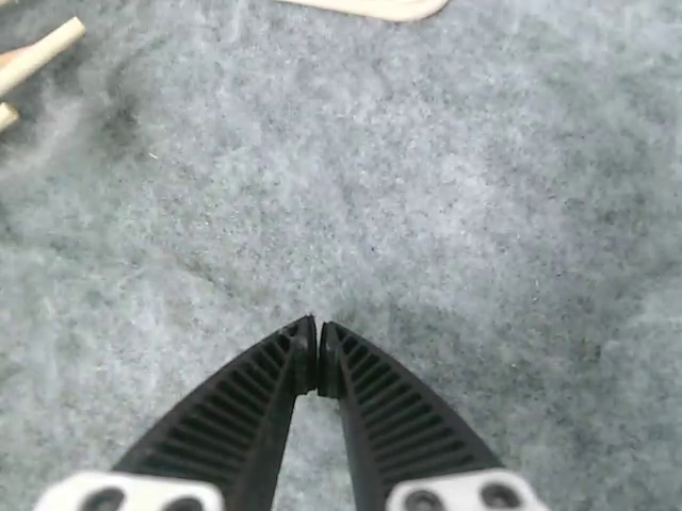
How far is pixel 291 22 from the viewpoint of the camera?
0.515 feet

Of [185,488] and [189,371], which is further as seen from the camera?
[189,371]

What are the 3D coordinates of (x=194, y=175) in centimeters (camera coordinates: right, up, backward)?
(-4.9, 2.5, -15.0)

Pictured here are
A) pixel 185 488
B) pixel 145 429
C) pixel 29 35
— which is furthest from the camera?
pixel 29 35

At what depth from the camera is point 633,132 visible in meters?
0.148

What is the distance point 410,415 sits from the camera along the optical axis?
0.092 meters

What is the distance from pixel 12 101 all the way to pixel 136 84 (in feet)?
0.137

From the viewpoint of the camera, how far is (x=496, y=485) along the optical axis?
7.3 centimetres

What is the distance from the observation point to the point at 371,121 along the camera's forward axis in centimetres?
15.1

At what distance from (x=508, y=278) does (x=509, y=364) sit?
0.025 m

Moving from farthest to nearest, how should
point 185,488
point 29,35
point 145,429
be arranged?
point 29,35
point 145,429
point 185,488

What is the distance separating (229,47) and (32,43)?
67 millimetres

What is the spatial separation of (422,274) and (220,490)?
0.086 metres

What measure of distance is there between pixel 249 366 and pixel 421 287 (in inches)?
2.30

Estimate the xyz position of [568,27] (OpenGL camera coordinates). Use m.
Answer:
(0.069, 0.073, -0.154)

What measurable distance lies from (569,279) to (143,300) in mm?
126

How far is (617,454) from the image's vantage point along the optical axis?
5.19 inches

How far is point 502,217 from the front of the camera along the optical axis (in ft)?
0.477

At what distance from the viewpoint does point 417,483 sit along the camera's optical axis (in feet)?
0.246

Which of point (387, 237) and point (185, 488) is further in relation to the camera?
point (387, 237)

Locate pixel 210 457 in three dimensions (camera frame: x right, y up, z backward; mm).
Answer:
(-24, -34, -81)

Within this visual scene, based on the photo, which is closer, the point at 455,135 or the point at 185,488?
the point at 185,488

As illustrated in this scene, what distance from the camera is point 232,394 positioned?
0.320ft
